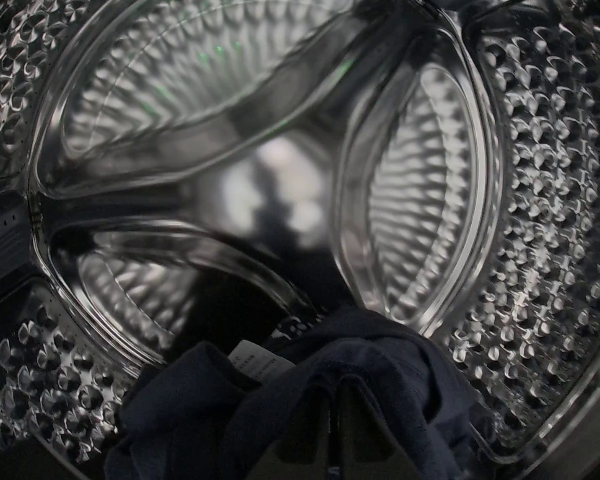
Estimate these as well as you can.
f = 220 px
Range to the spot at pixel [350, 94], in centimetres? About 13.7 cm.
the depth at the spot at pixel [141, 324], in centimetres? Its depth is about 19.9 cm.
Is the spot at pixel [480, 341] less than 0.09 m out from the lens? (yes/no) No.
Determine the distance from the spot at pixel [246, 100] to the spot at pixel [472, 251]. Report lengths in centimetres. Approximately 28.6 cm.
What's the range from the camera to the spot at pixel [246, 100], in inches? 5.1 in from the camera.
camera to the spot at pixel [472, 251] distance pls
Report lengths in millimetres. That's 222 mm.
